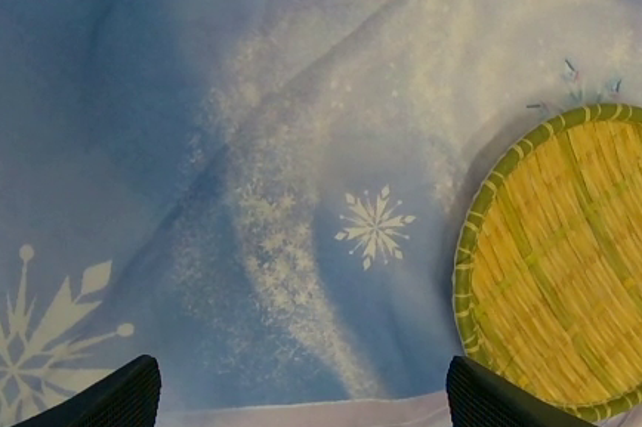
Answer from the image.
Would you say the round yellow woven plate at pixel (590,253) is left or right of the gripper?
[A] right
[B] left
[A] right
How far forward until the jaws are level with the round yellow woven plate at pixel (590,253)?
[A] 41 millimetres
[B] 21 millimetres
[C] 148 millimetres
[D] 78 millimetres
[C] 148 millimetres
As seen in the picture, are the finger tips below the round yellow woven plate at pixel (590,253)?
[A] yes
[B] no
[A] yes
